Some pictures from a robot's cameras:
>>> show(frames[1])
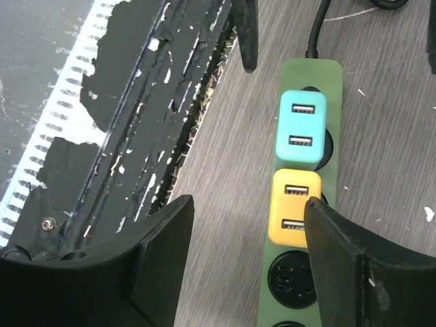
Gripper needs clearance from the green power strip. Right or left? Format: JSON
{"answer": "left"}
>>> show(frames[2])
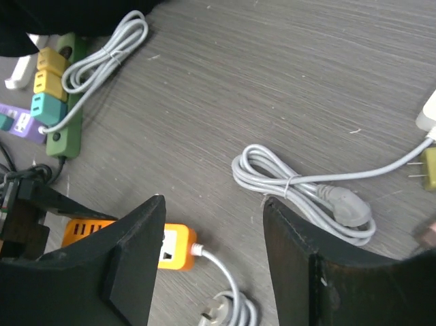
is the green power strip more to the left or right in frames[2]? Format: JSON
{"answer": "left"}
